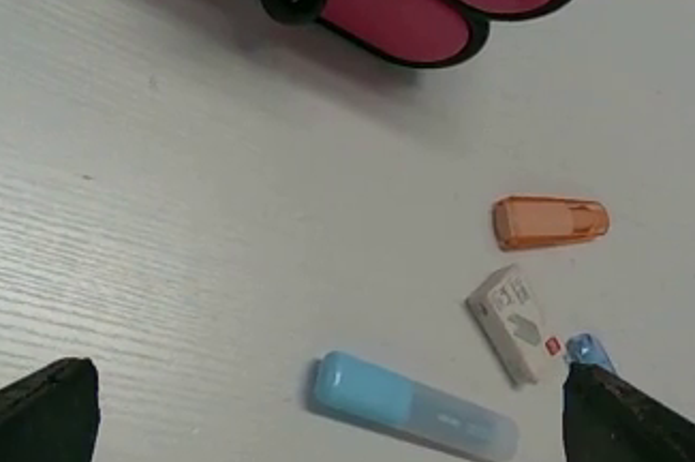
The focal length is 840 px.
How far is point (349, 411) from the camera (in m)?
0.366
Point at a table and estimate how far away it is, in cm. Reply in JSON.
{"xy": [9, 150], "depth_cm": 31.4}
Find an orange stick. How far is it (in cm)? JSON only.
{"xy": [548, 219], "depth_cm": 45.9}
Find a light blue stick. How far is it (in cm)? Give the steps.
Location: (411, 409)
Edges: (406, 436), (426, 386)
Span in pixels = √((426 - 406)² + (436 - 386)²) = 54 px
True span ≈ 2.4 cm
Depth = focal length × true span / span in pixels = 840 × 2.4 / 54 = 37.3 cm
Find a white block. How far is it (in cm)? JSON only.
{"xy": [512, 326], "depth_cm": 42.6}
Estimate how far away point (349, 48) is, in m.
0.416
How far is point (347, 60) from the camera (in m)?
0.414
